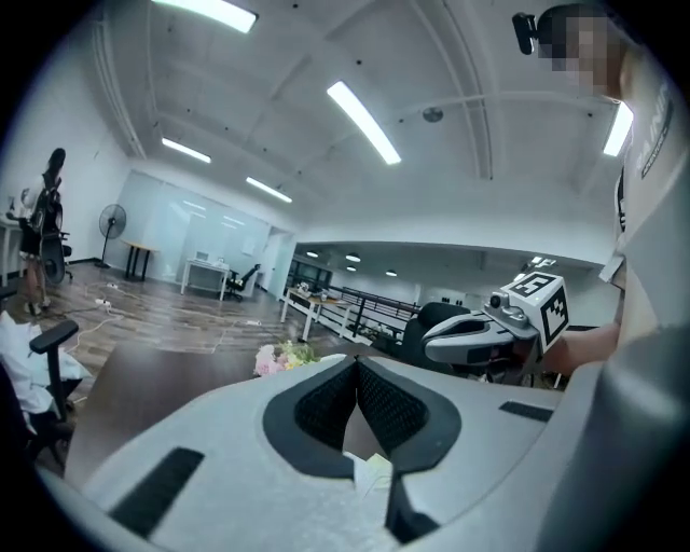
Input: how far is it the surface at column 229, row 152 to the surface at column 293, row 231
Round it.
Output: 3.06 m
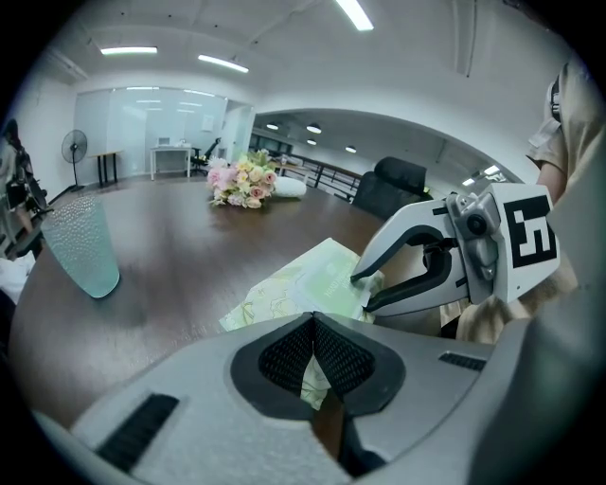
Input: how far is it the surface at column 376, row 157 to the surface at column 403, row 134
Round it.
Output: 1.12 m
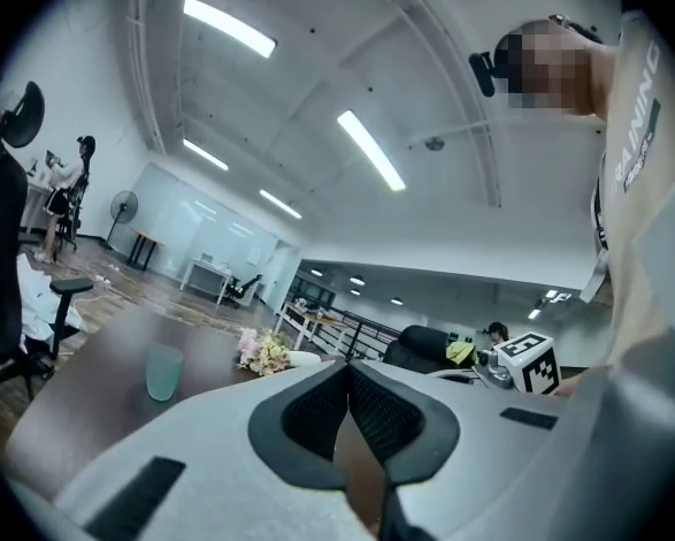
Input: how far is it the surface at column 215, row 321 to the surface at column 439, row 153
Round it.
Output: 4.56 m
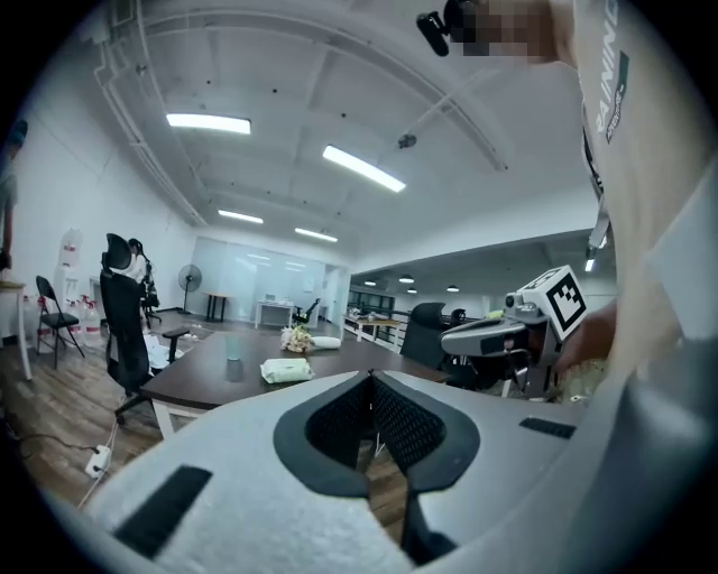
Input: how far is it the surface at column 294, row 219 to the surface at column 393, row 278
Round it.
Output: 4.00 m
